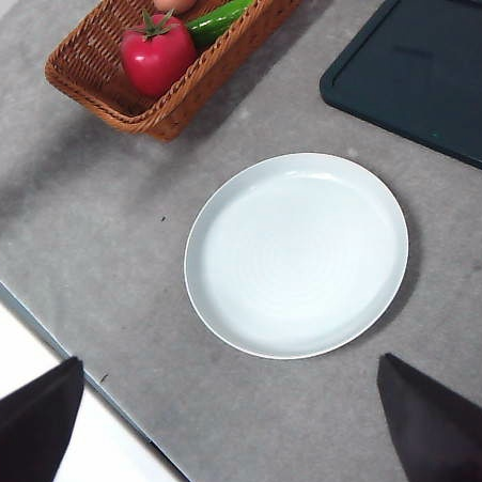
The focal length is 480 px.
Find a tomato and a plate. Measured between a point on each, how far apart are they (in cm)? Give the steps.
Tomato: pixel (156, 48), depth ≈ 45.6 cm
Plate: pixel (297, 250), depth ≈ 40.7 cm
Gap in the image plane ≈ 22.9 cm
Depth gap = 45.6 − 40.7 = 4.9 cm
Distance = √(gap in the image plane² + depth gap²) = √(22.9² + 4.9²) = 23.4 cm
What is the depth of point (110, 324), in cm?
44.2
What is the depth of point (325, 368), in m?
0.36
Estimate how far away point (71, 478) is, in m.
0.39
